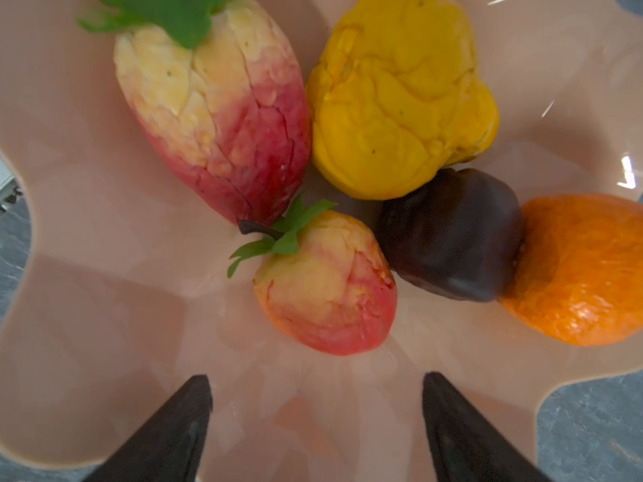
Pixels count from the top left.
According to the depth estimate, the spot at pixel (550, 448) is 22.6cm from the camera.
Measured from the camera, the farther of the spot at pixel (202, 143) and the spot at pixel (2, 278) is the spot at pixel (2, 278).
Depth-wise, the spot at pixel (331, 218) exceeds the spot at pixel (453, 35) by 2.5cm.
